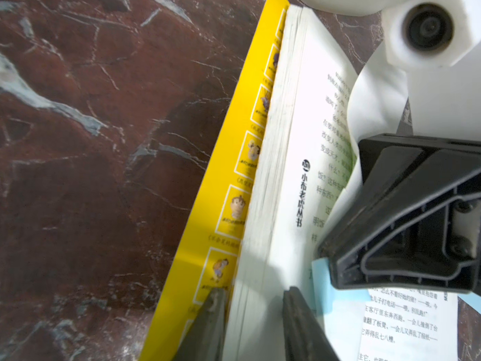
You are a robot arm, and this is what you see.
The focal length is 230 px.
Sideways, where's the blue sticky note seen at (x=327, y=294) compared to the fingertips?
3.1 cm right

Measure the sideways offset of the yellow cover seen at (x=204, y=264) from the jaws.
2.0 cm left

What's the depth of the yellow cover seen at (x=204, y=264) in this frame?
9.3 cm

From the gripper's perspective, how far above or below its aim is the yellow cover seen at (x=204, y=264)?
1.2 cm up

